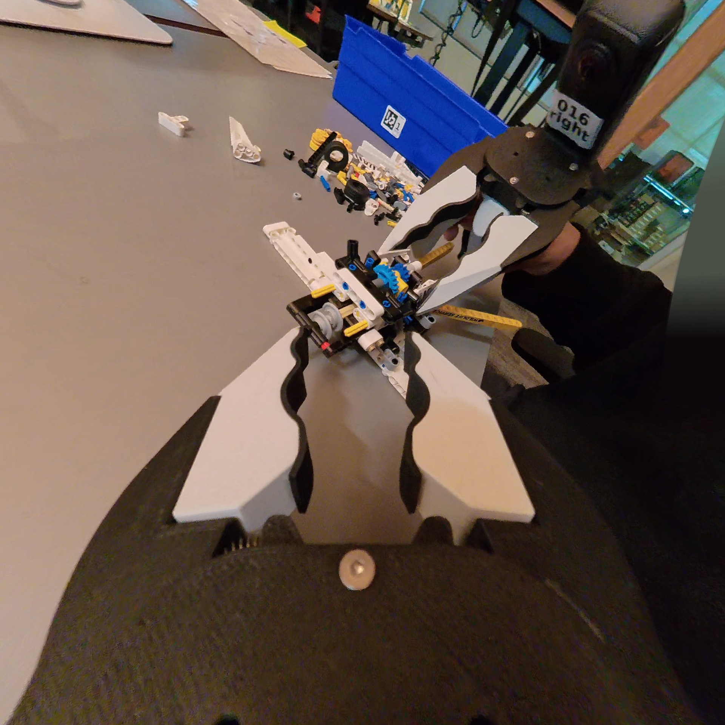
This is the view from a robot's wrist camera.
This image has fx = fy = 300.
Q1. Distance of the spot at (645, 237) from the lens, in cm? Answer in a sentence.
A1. Looking through the camera, the spot at (645, 237) is about 471.8 cm away.

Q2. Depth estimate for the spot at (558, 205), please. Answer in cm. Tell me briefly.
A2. The spot at (558, 205) sits 21.3 cm from the camera.

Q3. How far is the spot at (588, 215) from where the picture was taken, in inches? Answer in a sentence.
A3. From the lens, the spot at (588, 215) is about 161.4 in away.

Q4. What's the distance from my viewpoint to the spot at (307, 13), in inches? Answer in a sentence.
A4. The camera sees the spot at (307, 13) at a depth of 95.6 in.

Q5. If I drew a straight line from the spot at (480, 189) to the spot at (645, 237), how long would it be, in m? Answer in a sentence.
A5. A straight line from the spot at (480, 189) to the spot at (645, 237) would be 6.464 m long.

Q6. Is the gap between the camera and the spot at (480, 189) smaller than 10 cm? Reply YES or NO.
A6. NO

